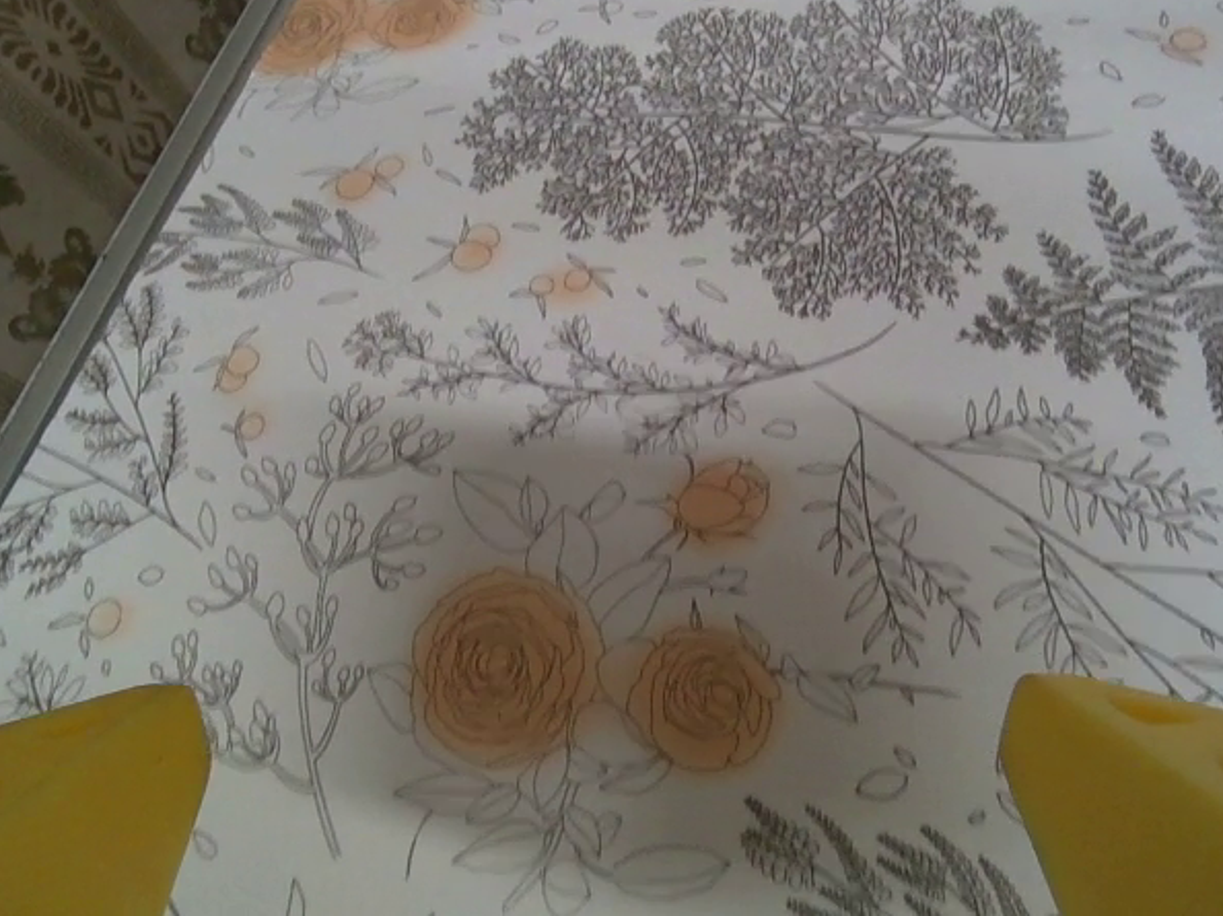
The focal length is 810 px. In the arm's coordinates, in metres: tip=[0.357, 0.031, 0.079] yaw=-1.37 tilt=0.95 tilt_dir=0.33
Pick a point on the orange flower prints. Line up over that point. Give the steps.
Orange flower prints: pixel (505, 665)
Where the gripper would land: (662, 765)
Gap right in the image ≈ -0.032 m
Gap up in the image ≈ 0.020 m
Image right, in the arm's axes = (cos(yaw), sin(yaw)) = (cos(-1.37), sin(-1.37)) = (0.199, -0.980)
Image up, in the arm's axes = (-sin(yaw), cos(yaw)) = (0.980, 0.199)
Move = gap right * image right + gap up * image up = -0.032 * (0.199, -0.980) + 0.020 * (0.980, 0.199) = (0.013, 0.035) m
New position = tip + move = (0.357, 0.031) + (0.013, 0.035) = (0.370, 0.066) m
Length of the move = sqrt(0.013^2 + 0.035^2) = 0.037 m
Lined up before the move (within 0.02 m)? 0.037 >= 0.02, so no
